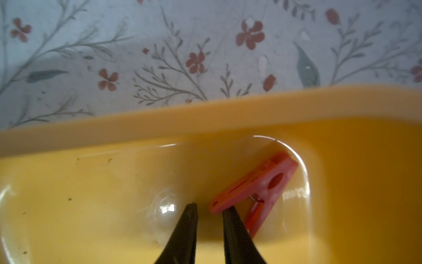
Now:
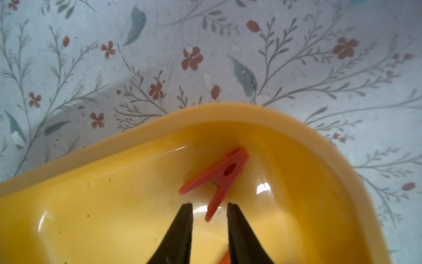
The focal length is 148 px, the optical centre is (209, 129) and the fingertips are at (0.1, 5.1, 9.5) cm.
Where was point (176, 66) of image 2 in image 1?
[228, 38]
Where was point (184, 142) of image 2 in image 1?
[218, 134]
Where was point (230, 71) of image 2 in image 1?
[292, 63]
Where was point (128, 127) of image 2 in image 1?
[148, 99]
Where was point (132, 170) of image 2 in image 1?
[143, 154]
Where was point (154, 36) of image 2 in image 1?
out of view
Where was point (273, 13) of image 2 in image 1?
[358, 9]
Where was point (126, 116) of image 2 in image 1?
[149, 84]
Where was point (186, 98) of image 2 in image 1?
[232, 81]
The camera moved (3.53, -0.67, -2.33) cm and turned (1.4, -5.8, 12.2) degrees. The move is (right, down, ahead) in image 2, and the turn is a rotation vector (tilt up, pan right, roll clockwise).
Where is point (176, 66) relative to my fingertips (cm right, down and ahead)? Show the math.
Match in image 1: (228, 38)
Lens distortion: small
Corrected for the turn = (228, 38) rotated by (-1.4, 5.8, -12.2) degrees = (224, 38)
Shift in x = 224 - 176 = 48 px
Pixels from centre = 224 - 209 = 15 px
Depth = (focal length * move right - pixels from centre * move ahead) / shift = (148 * 3.53 - 15 * (-2.33)) / 48 = (522.44 - (-34.95)) / 48 = 557.39 / 48 = 11.6 cm
Right of the camera: about -2.6 cm
Down from the camera: about -4.6 cm
From the fingertips = (right, down, depth) - fingertips = (-2.6, -4.6, 11.6) - (0.1, 5.1, 9.5) = (-2.7, -9.7, 2.1) cm
If I closed now, would that point be between the fingertips? no
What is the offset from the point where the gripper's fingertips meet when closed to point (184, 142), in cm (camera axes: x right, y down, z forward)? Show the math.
Match in image 1: (218, 134)
Lens distortion: small
Corrected for the turn = (218, 134) rotated by (-1.4, 5.8, -12.2) degrees = (234, 134)
Shift in x = 234 - 184 = 50 px
Pixels from centre = 234 - 209 = 25 px
Depth = (focal length * move right - pixels from centre * move ahead) / shift = (148 * 3.53 - 25 * (-2.33)) / 50 = (522.44 - (-58.25)) / 50 = 580.69 / 50 = 11.6 cm
Right of the camera = (x - centre x) * depth / focal length = (184 - 209) * 11.6 / 148 = -2.0 cm
Down from the camera = (y - centre y) * depth / focal length = (142 - 129) * 11.6 / 148 = 1.0 cm
From the fingertips = (right, down, depth) - fingertips = (-2.0, 1.0, 11.6) - (0.1, 5.1, 9.5) = (-2.1, -4.1, 2.1) cm
If I closed now, would that point be between the fingertips? no
